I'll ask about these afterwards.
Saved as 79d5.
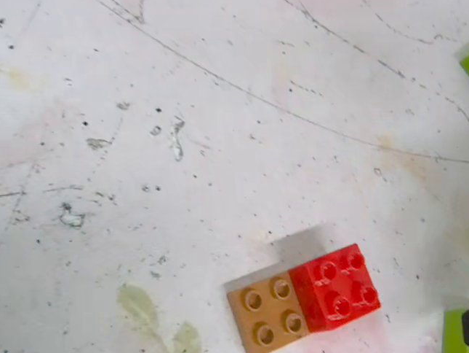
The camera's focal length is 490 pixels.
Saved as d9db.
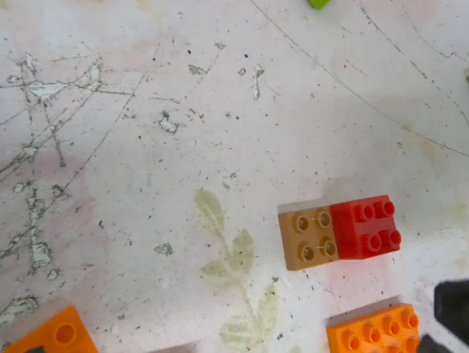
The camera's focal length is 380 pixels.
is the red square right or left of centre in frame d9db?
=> Right
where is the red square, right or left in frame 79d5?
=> Right
